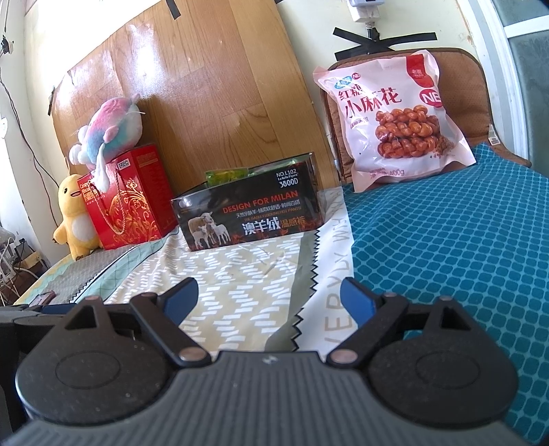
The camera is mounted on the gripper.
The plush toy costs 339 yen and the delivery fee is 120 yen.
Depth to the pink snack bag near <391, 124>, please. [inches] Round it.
13 inches
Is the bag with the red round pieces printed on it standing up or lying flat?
Standing up, leaning back
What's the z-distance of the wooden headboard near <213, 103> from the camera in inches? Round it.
18 inches
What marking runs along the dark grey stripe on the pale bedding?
A jagged black zigzag runs along the edge of the stripe.
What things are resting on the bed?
A black box, a red box, a pink and white bag, and plush toys
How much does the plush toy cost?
The plush toy costs 339 yen.
